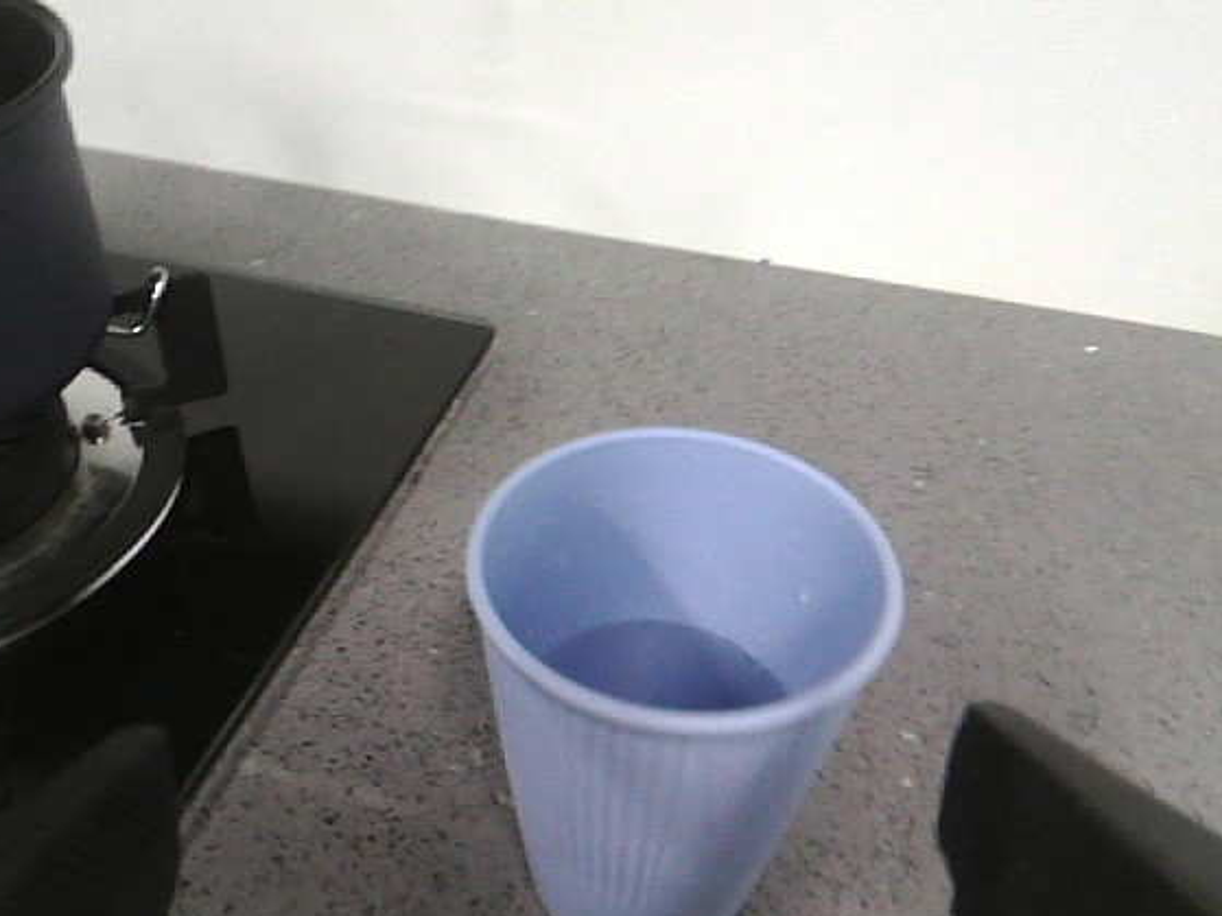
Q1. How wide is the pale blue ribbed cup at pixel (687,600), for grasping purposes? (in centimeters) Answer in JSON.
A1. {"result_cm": 7.5}

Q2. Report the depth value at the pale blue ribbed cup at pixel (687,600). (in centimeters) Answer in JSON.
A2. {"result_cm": 25.7}

